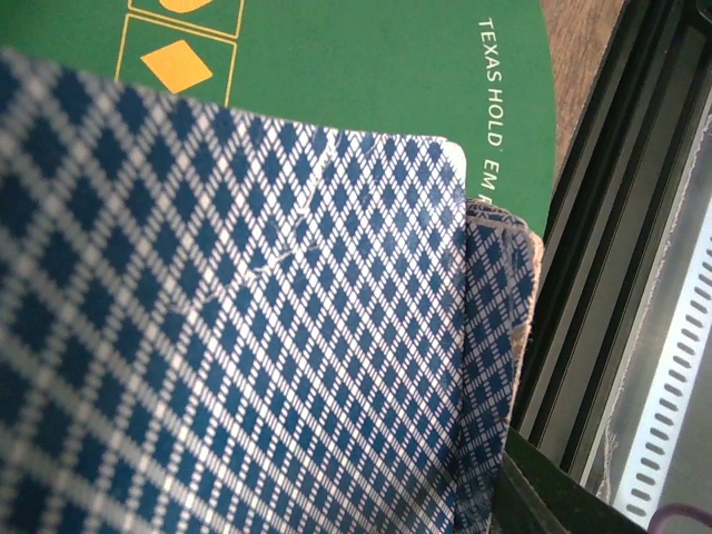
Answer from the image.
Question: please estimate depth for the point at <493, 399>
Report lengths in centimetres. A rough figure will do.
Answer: I'd say 6 centimetres.

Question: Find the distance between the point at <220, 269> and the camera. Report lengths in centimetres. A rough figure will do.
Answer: 5 centimetres, roughly.

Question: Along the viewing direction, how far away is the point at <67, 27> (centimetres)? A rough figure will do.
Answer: 21 centimetres from the camera.

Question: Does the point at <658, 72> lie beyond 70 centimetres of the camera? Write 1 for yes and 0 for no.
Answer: 0

